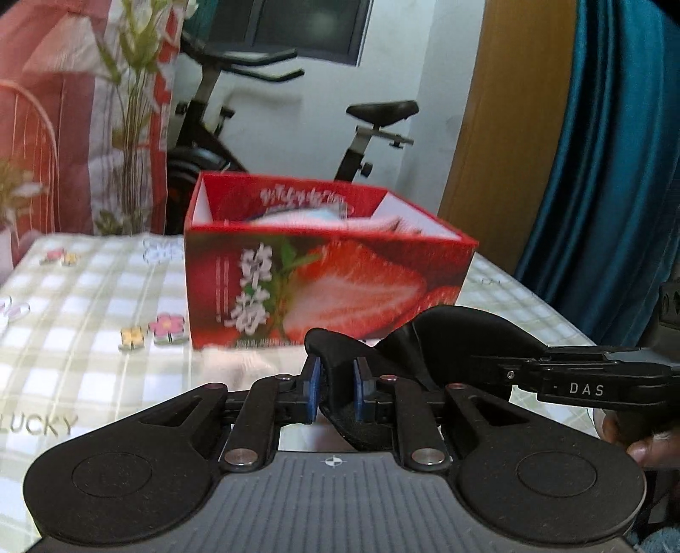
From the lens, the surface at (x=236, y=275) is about 263 mm away.
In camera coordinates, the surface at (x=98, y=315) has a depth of 290 mm.
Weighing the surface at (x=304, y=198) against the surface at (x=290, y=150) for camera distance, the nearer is the surface at (x=304, y=198).
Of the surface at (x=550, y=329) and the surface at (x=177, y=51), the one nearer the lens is the surface at (x=550, y=329).
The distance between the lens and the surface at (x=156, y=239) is 490 mm.
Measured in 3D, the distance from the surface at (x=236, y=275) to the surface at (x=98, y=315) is 195 mm.
